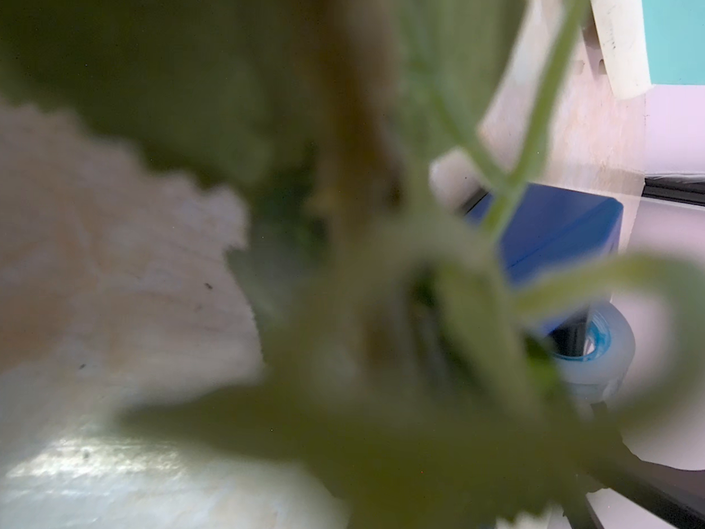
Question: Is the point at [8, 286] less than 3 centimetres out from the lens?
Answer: Nope.

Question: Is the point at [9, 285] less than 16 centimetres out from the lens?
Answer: Yep.

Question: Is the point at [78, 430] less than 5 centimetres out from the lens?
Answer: Nope.

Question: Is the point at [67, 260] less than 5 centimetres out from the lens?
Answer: Nope.

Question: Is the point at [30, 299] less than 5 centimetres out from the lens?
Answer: Nope.

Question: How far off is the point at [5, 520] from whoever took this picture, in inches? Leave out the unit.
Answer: 3.5

